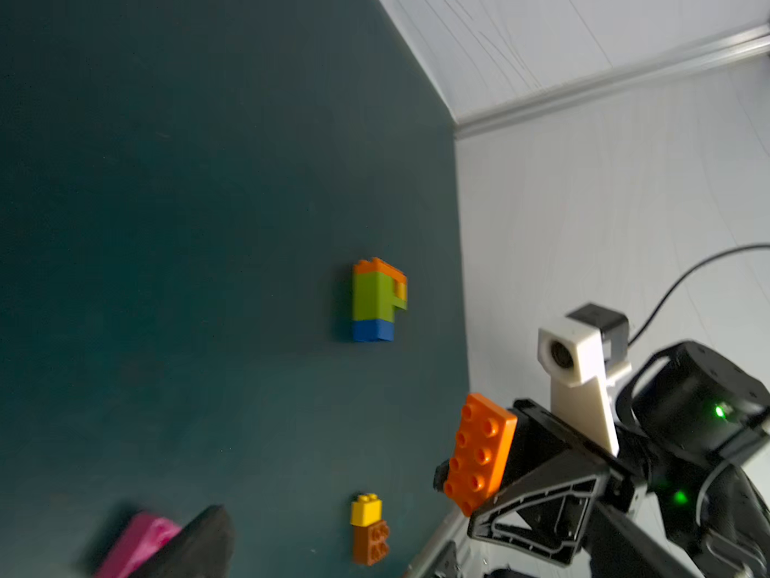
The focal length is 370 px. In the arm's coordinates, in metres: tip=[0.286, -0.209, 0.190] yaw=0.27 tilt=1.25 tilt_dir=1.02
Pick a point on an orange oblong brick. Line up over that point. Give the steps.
Orange oblong brick: pixel (483, 436)
Spot straight below the gripper: (65, 480)
Offset right in the picture ≈ 0.099 m
Offset up in the picture ≈ 0.016 m
Picture right, in the arm's axes = (cos(yaw), sin(yaw)) = (cos(0.27), sin(0.27)) = (0.964, 0.267)
Picture up, in the arm's axes = (-sin(yaw), cos(yaw)) = (-0.267, 0.964)
Move = offset right * picture right + offset up * picture up = 0.099 * (0.964, 0.267) + 0.016 * (-0.267, 0.964) = (0.091, 0.042) m
Target = tip + move = (0.286, -0.209) + (0.091, 0.042) = (0.377, -0.167) m
Distance to move = sqrt(0.091^2 + 0.042^2) = 0.100 m
Lined up before the move (within 0.02 m)? 0.100 >= 0.02, so no
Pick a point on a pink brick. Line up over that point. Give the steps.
Pink brick: pixel (150, 532)
Spot straight below the gripper: (65, 480)
Offset right in the picture ≈ 0.031 m
Offset up in the picture ≈ -0.026 m
Picture right, in the arm's axes = (cos(yaw), sin(yaw)) = (cos(0.27), sin(0.27)) = (0.964, 0.267)
Picture up, in the arm's axes = (-sin(yaw), cos(yaw)) = (-0.267, 0.964)
Move = offset right * picture right + offset up * picture up = 0.031 * (0.964, 0.267) + (-0.026) * (-0.267, 0.964) = (0.037, -0.017) m
Target = tip + move = (0.286, -0.209) + (0.037, -0.017) = (0.323, -0.226) m
Distance to move = sqrt(0.037^2 + (-0.017)^2) = 0.041 m
Lined up before the move (within 0.02 m)? 0.041 >= 0.02, so no
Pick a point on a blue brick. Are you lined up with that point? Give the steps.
Blue brick: pixel (370, 331)
Spot straight below the gripper: (65, 480)
Offset right in the picture ≈ 0.216 m
Offset up in the picture ≈ 0.103 m
Picture right, in the arm's axes = (cos(yaw), sin(yaw)) = (cos(0.27), sin(0.27)) = (0.964, 0.267)
Picture up, in the arm's axes = (-sin(yaw), cos(yaw)) = (-0.267, 0.964)
Move = offset right * picture right + offset up * picture up = 0.216 * (0.964, 0.267) + 0.103 * (-0.267, 0.964) = (0.181, 0.157) m
Target = tip + move = (0.286, -0.209) + (0.181, 0.157) = (0.467, -0.052) m
Distance to move = sqrt(0.181^2 + 0.157^2) = 0.240 m
Lined up (within 0.02 m)? 0.240 >= 0.02, so no
